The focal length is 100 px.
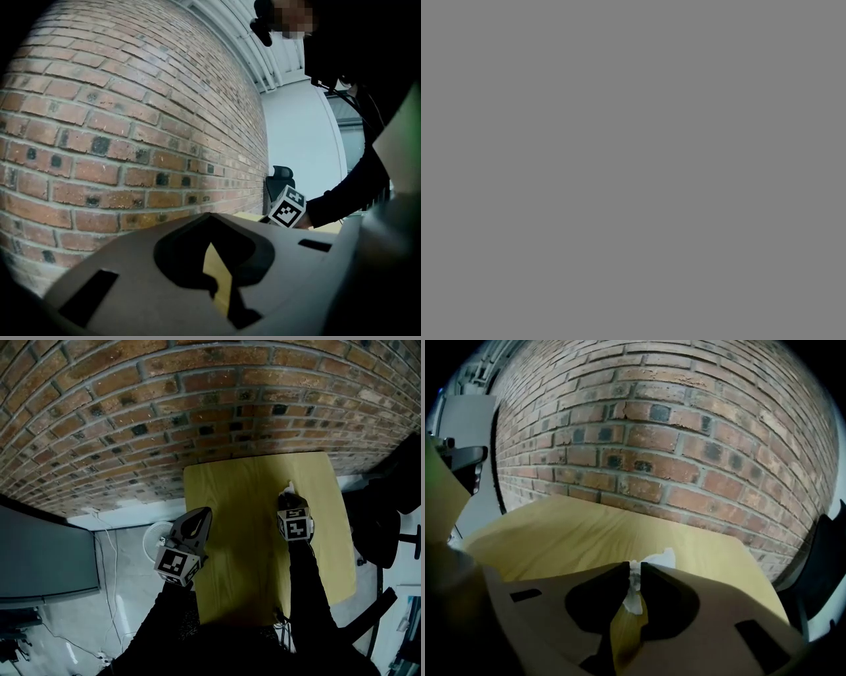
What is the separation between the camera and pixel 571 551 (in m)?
0.129

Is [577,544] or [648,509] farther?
[648,509]

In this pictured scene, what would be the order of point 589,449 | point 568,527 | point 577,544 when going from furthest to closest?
point 589,449, point 568,527, point 577,544

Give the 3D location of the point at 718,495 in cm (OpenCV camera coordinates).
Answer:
(20.0, -3.2, 20.4)

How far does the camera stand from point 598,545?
149mm

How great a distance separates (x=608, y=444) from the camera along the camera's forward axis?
0.220 m

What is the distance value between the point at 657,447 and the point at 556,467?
1.053 feet

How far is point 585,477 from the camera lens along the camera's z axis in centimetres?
26.7

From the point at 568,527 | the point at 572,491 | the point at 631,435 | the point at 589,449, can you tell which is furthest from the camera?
the point at 572,491

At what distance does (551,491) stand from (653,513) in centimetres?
38.0

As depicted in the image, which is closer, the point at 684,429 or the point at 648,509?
the point at 684,429

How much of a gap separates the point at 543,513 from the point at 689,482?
349 mm

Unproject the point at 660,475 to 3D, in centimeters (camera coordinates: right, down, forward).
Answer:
(5.6, -7.5, 22.2)

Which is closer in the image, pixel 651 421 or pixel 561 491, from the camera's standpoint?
pixel 651 421

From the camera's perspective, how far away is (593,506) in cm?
26.5

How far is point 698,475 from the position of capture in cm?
20.2

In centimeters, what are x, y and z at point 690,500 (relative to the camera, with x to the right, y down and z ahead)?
(13.0, -2.0, 22.6)

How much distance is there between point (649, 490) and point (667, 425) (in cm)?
15.1

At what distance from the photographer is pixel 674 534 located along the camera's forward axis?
20.3 centimetres

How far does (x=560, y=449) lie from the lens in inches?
9.85

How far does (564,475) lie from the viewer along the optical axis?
0.282m

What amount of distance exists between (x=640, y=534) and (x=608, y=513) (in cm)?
9.8

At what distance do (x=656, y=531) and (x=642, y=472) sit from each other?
13.7 centimetres
